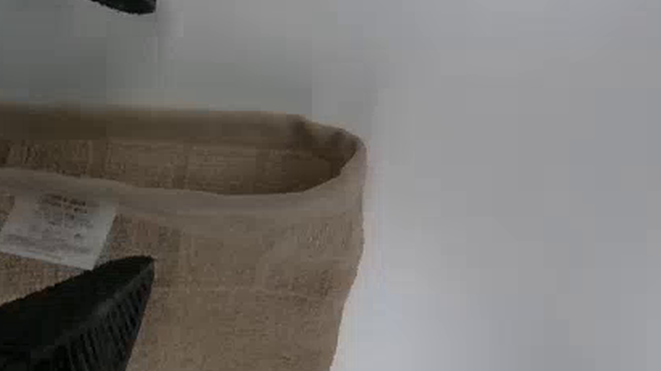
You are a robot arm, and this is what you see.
Prompt: Does the white label @ (55, 228) have a width larger than 9 millimeters?
Response: Yes

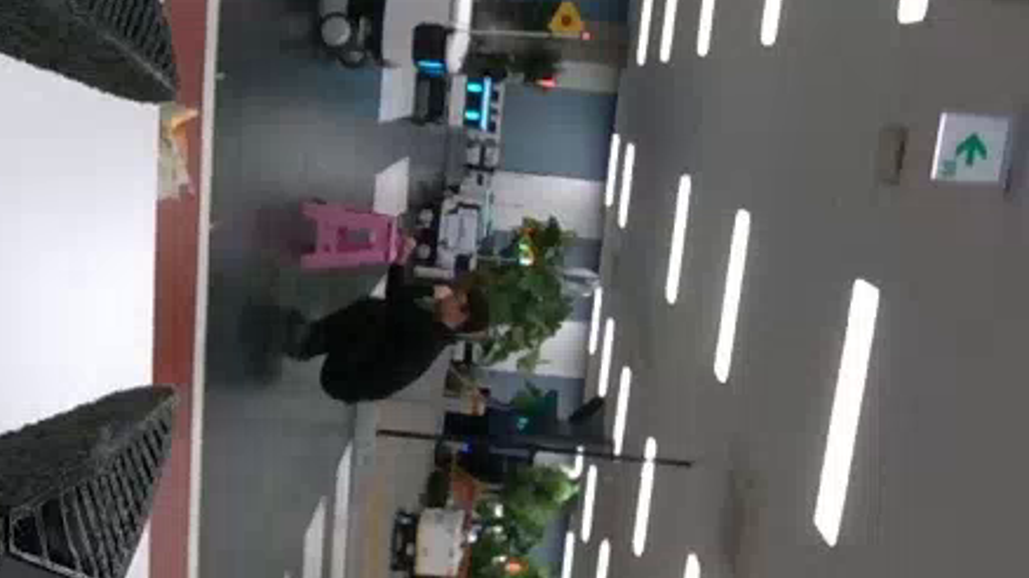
Prompt: Does the white sign @ (971, 156) have a width larger than 110 millimeters?
Response: Yes

